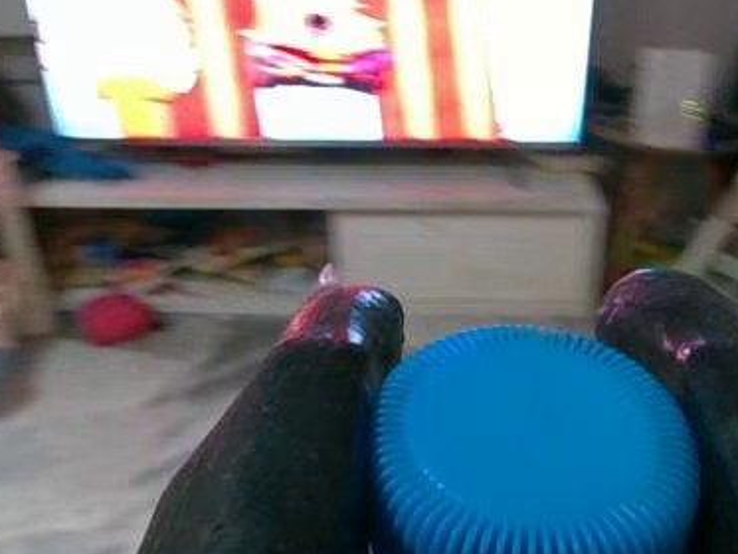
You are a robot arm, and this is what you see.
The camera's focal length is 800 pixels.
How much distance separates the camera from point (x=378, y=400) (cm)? Close to 7.4 centimeters.
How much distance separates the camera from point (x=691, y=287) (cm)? Close to 8.2 centimeters.
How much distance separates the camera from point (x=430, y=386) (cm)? Close to 7.3 centimeters.
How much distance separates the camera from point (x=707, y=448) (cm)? Close to 6.6 centimeters.
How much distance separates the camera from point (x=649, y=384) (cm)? Close to 7.2 centimeters.
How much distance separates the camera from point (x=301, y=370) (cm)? Close to 7.2 centimeters.
